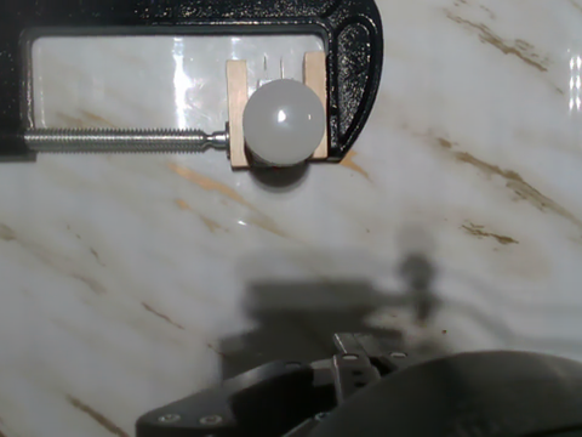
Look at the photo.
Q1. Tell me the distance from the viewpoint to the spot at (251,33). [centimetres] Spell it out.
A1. forty-one centimetres

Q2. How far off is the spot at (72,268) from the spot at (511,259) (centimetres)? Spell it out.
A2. thirty-four centimetres

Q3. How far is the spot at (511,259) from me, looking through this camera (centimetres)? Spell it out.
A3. forty-four centimetres

